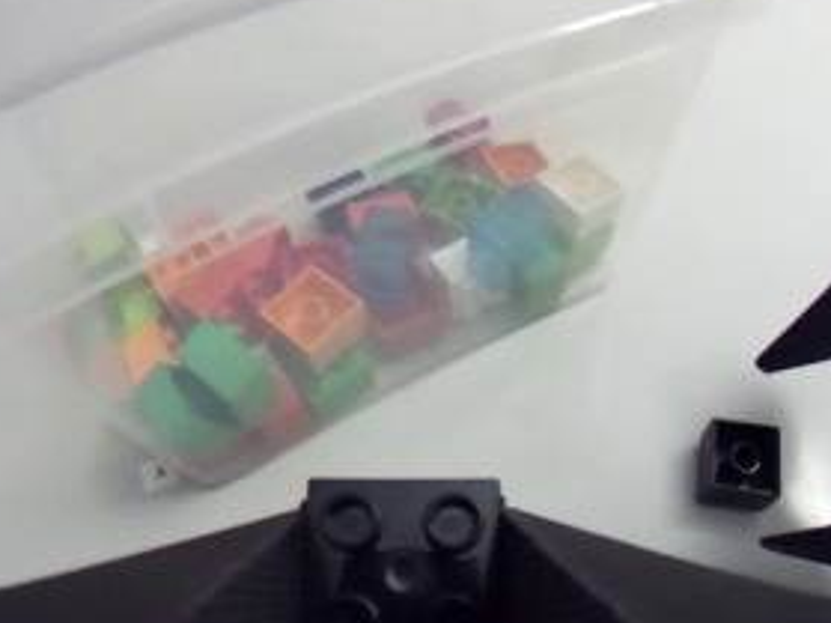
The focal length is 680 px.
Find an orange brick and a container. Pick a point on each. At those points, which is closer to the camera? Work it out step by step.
Orange brick: at (314, 311), depth ≈ 21.3 cm
Container: at (287, 132), depth ≈ 13.8 cm
Depths: 13.8 < 21.3
Answer: container
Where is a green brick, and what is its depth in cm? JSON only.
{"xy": [221, 356], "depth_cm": 20.8}
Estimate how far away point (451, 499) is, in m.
0.10
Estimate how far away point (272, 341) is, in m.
0.22
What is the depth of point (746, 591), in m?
0.06
